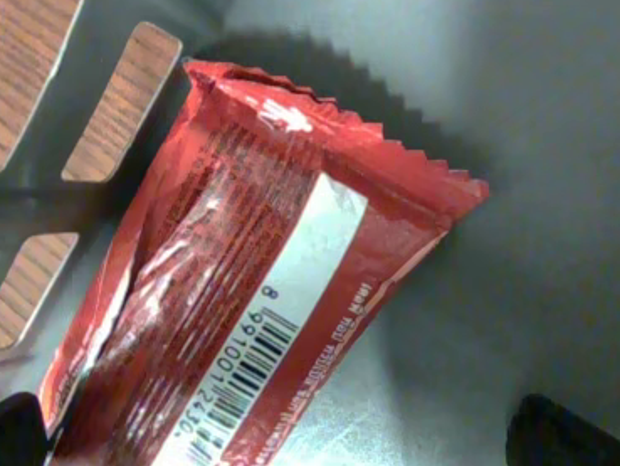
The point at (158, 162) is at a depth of 9 centimetres.
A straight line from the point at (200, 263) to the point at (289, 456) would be 5 centimetres long.
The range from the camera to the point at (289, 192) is 9 centimetres.
